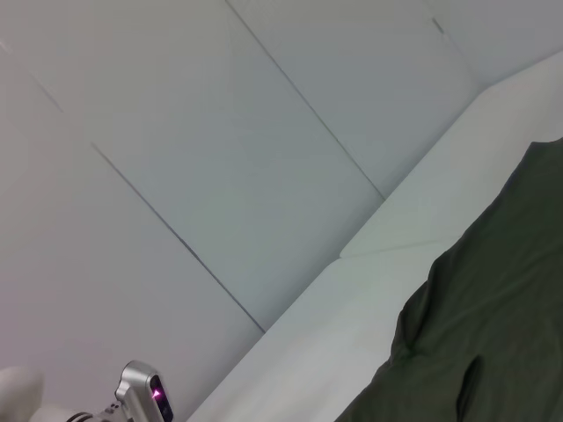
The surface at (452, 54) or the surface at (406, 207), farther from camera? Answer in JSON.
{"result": "surface at (452, 54)"}
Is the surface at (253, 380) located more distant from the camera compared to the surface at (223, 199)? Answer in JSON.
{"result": false}
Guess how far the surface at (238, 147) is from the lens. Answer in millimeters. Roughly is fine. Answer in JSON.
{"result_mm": 1075}
